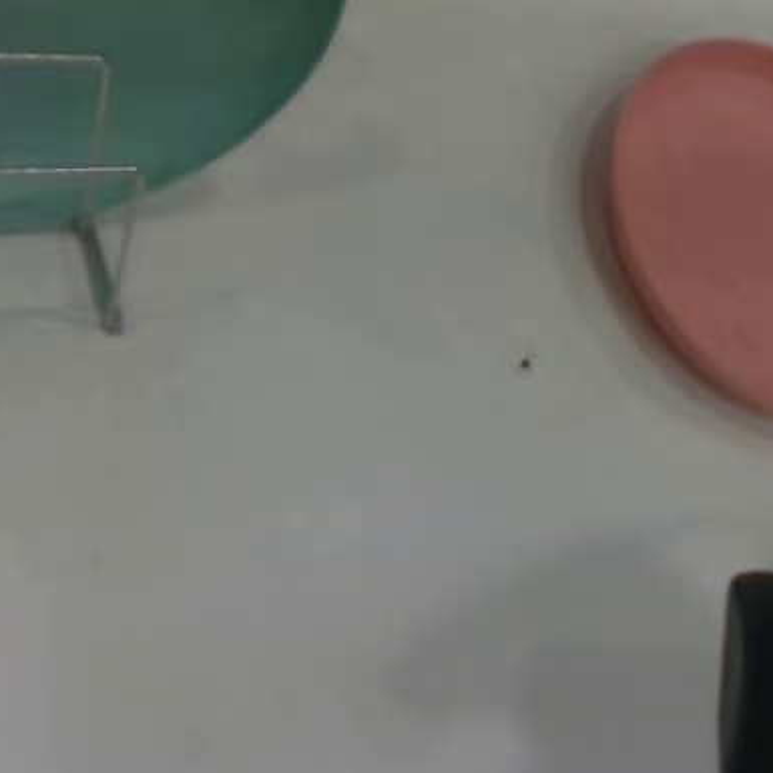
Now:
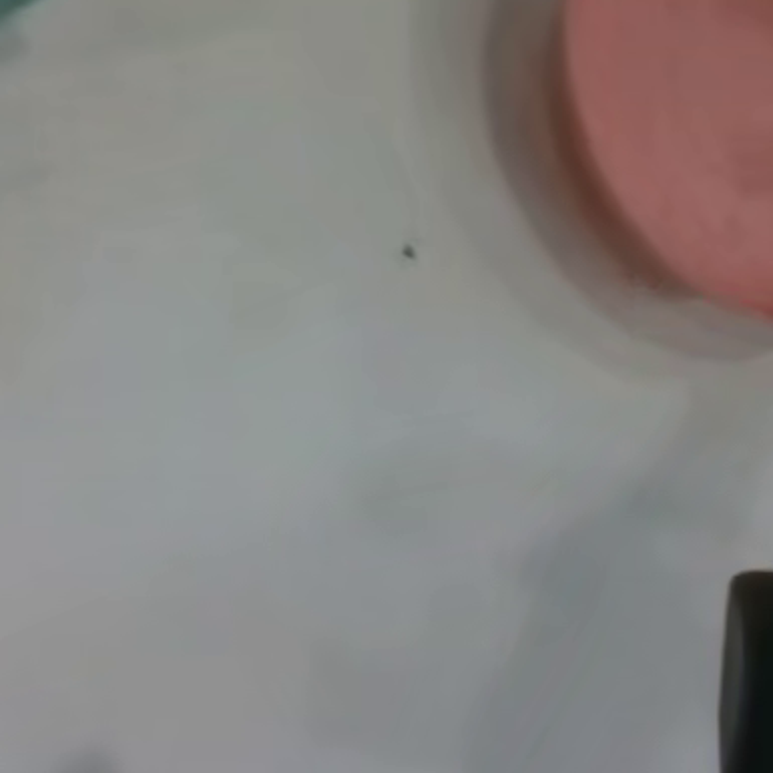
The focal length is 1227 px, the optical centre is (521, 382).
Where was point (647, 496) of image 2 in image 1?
[693, 631]
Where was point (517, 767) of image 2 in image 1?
out of view
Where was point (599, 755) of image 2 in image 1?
out of view
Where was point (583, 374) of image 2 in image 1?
[638, 520]
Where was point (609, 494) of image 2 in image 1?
[658, 627]
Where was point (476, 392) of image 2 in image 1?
[544, 528]
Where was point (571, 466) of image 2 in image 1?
[625, 599]
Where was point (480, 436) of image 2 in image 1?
[546, 567]
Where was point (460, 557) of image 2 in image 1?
[524, 669]
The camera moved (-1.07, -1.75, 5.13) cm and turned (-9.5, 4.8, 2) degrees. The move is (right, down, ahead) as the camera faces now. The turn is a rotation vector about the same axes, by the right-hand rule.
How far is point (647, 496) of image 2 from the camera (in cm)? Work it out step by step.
In image 1: (693, 631)
Lens distortion: small
Corrected for the turn = (693, 631) rotated by (9.5, -4.8, -2) degrees = (592, 419)
Parallax in y = 419 − 496 = -77 px
Pixels from centre = 419 − 382 = 37 px
Depth = (focal length × move down − pixels from centre × move ahead) / parallax = (1227 × (-1.75) − 37 × 5.13) / (-77) = (-2147.25 − 189.81) / (-77) = -2337.06 / (-77) = 30.4 cm
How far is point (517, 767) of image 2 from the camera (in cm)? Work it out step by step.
In image 1: out of view, so can't triangulate
Depth ≈ 27.3 cm
